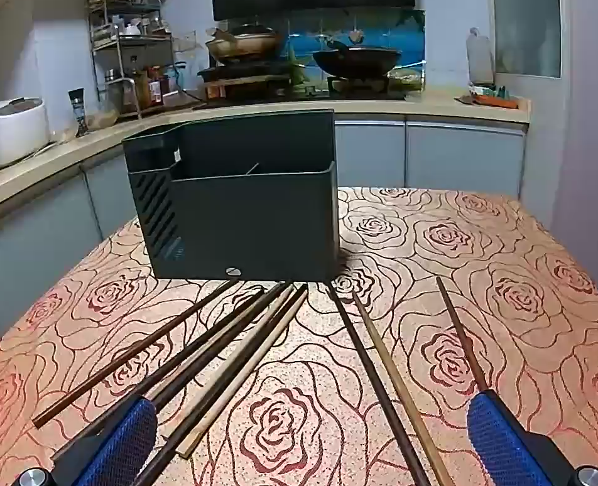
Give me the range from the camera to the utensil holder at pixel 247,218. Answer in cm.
37.2 cm
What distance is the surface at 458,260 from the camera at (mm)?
411 mm
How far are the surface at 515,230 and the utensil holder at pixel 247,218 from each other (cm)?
36.0 cm
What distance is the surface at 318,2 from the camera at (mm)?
1382 mm
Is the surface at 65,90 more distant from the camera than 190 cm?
no
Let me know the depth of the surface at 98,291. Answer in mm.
411 mm
